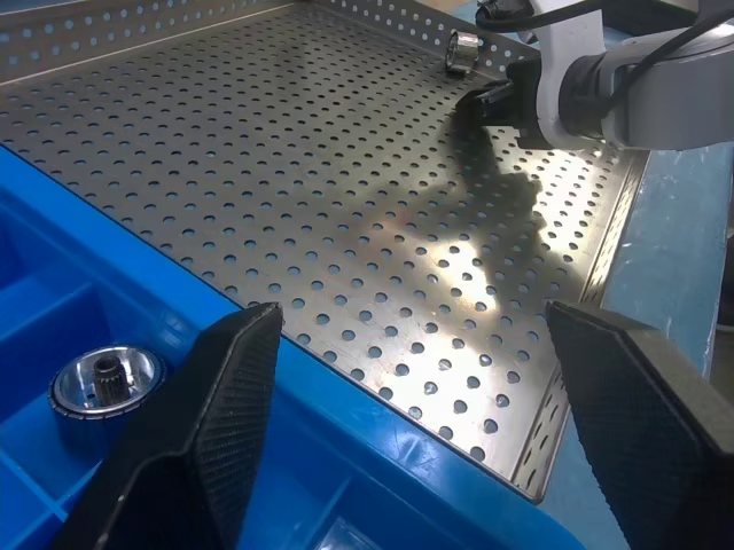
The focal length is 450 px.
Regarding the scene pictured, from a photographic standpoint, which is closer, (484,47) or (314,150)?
(314,150)

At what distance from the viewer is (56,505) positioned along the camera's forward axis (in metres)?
0.11

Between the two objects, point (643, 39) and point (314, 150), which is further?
point (314, 150)

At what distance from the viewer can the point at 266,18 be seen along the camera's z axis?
0.47 metres

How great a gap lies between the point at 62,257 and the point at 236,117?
20.0cm

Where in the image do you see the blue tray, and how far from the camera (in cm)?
(345, 460), 12.7 cm

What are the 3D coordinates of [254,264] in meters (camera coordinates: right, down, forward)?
(-0.059, -0.008, 0.230)

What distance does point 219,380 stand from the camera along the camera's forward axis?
0.07 m

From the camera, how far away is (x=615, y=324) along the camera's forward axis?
0.255 ft

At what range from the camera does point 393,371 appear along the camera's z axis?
0.657 feet

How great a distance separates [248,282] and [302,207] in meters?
0.07

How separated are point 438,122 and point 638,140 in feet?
0.52

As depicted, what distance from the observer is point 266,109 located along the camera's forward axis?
1.122 ft

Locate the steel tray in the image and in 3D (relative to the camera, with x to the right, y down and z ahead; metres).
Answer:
[288,172], at (-0.051, -0.069, 0.288)

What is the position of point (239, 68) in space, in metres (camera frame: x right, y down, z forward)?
(-0.112, -0.185, 0.385)

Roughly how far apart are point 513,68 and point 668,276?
7.13 inches

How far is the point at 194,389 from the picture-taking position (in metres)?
0.07

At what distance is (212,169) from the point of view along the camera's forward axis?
281mm

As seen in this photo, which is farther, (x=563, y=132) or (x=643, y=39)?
(x=563, y=132)
